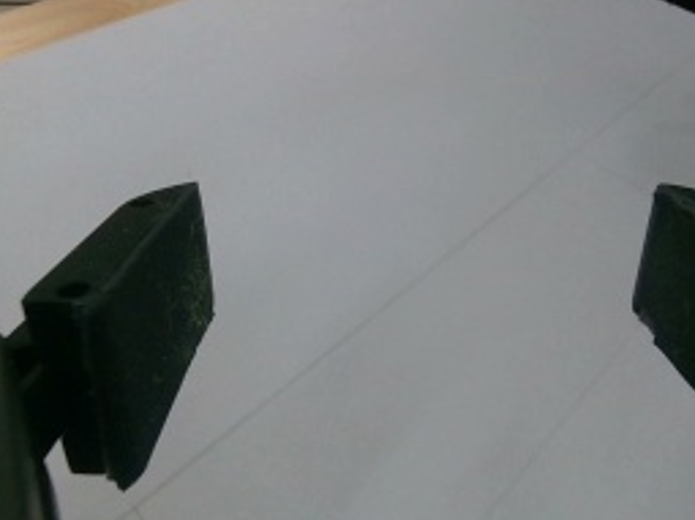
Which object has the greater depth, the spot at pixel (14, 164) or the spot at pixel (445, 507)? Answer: That's the spot at pixel (14, 164).
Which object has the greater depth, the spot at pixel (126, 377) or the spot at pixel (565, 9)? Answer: That's the spot at pixel (565, 9).
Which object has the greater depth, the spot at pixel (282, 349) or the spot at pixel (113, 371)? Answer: That's the spot at pixel (282, 349).
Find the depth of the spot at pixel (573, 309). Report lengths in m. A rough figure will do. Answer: About 0.28 m.
